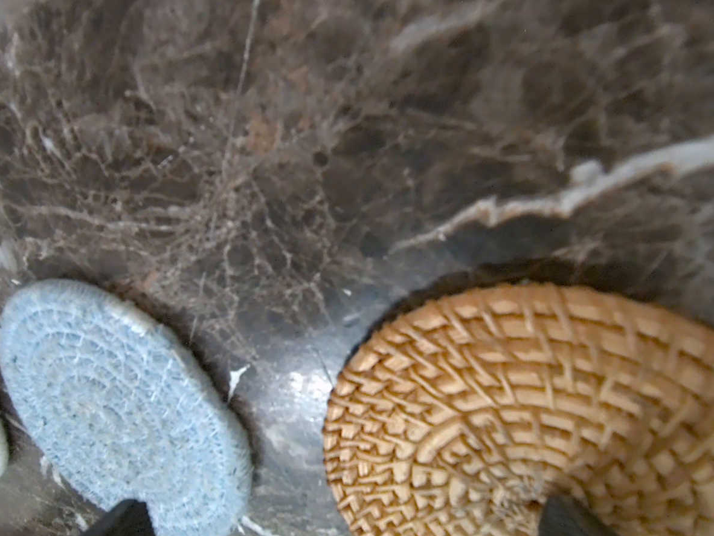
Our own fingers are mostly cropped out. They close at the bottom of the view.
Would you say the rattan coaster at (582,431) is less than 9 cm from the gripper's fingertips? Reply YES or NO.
YES.
